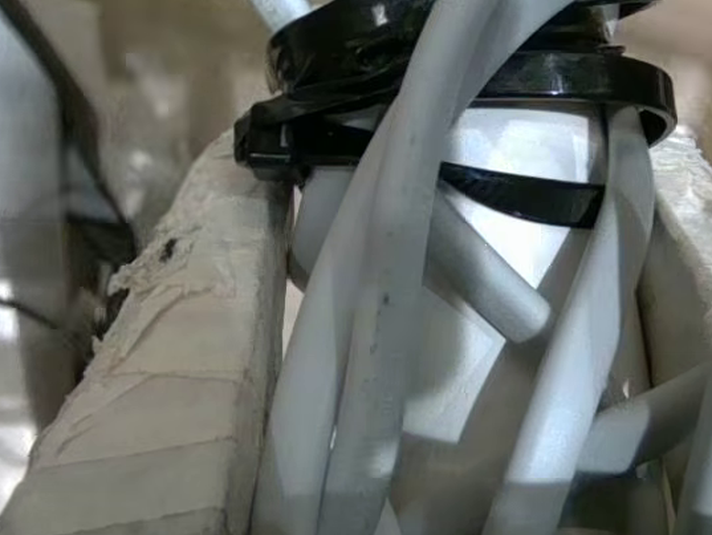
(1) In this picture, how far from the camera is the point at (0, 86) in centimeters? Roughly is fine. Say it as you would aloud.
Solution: fifty-seven centimetres
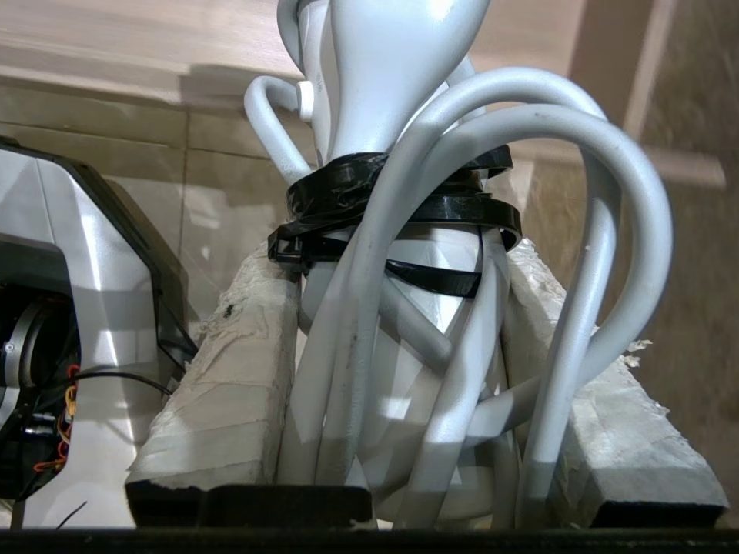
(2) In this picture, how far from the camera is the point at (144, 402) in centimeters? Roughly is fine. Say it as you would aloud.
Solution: sixty-one centimetres
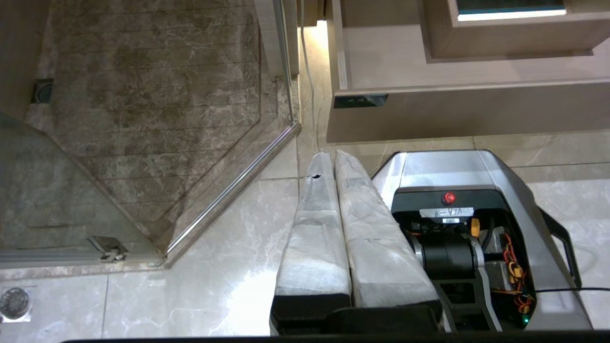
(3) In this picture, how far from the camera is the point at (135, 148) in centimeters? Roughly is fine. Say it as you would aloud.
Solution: ninety-five centimetres
